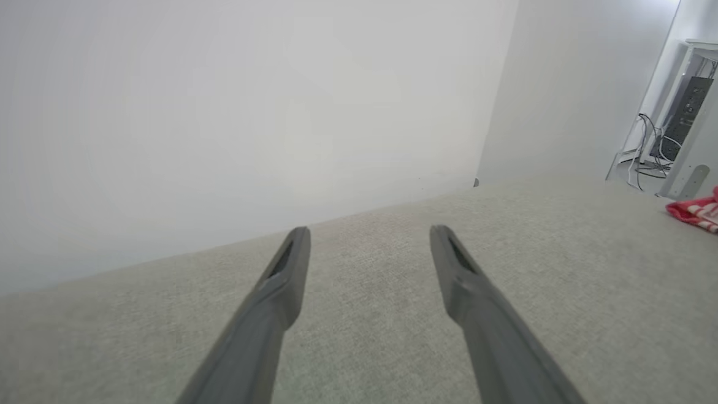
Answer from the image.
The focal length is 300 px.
**Which of these two is further from the camera: pixel [303, 97], pixel [316, 343]?**
pixel [303, 97]

**Any idea how far pixel [80, 154] is from the white wall near [225, 101]?**
144 millimeters

**ok so the white wall near [225, 101] and pixel [542, 309], which one is further away from the camera in this shot**
the white wall near [225, 101]

**Give me the range from the camera to pixel [644, 304].**
198 millimeters

**Any idea how far pixel [224, 153] is from pixel [316, 343]?**
269 millimeters

**How far is it from pixel [192, 214] over to pixel [542, 309]?**
368 millimeters

**If you measured straight from pixel [303, 97] to pixel [644, 304] with a ruler, what would you get?**
385 millimeters

**Tell me whether pixel [80, 154] is closer to the camera than pixel [224, 153]. (yes/no)**
yes

